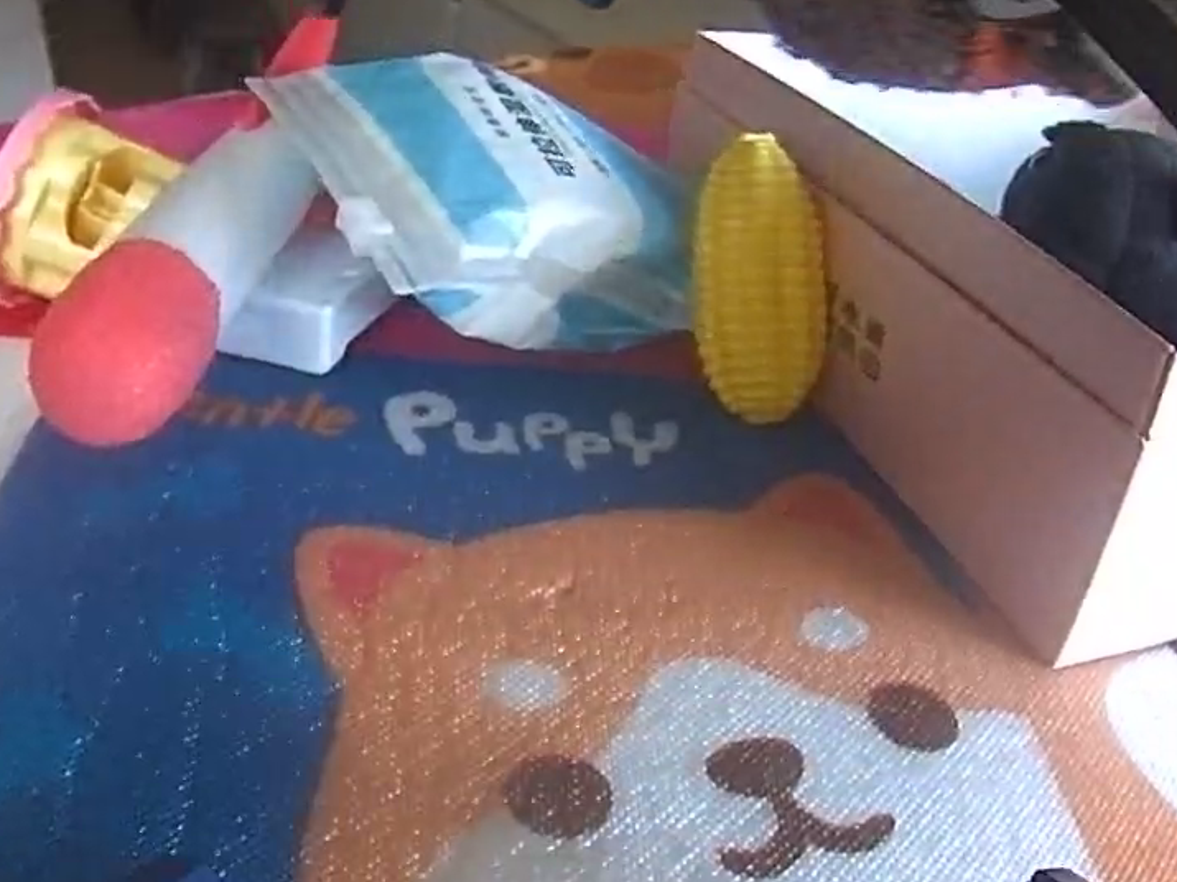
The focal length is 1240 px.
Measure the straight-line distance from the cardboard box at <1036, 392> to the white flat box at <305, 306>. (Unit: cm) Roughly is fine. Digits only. 15
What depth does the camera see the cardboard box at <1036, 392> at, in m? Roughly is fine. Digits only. 0.22
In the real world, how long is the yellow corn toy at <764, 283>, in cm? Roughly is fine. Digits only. 7
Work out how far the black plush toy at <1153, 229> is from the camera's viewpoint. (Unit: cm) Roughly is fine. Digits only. 28
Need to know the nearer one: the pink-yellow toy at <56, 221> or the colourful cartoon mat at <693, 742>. colourful cartoon mat
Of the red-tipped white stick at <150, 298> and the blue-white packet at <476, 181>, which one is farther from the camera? blue-white packet
